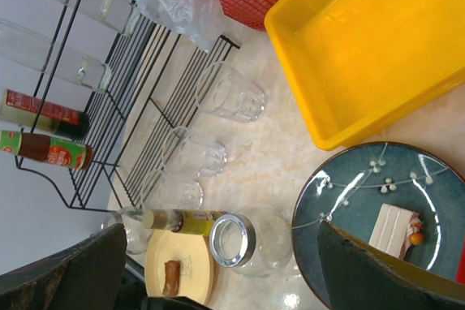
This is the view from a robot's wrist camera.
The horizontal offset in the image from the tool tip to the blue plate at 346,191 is 151 mm right.
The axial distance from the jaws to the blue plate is 175 mm.
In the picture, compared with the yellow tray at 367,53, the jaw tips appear lower.
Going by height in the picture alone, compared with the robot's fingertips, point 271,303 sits lower.
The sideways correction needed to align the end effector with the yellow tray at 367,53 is 186 mm right.
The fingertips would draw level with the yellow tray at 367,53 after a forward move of 325 mm.
